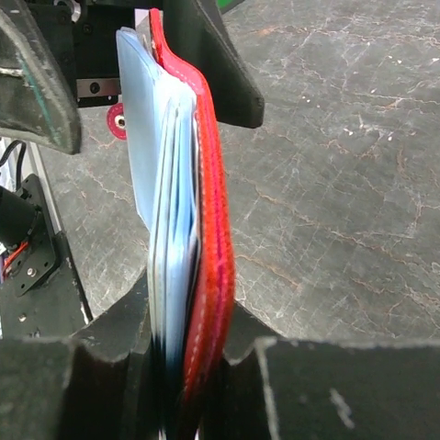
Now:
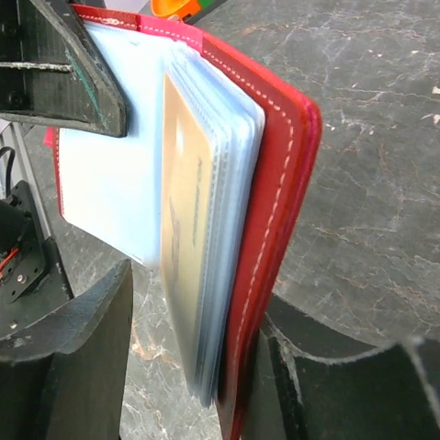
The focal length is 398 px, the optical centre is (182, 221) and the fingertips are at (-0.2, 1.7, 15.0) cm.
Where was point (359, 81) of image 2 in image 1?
[378, 86]
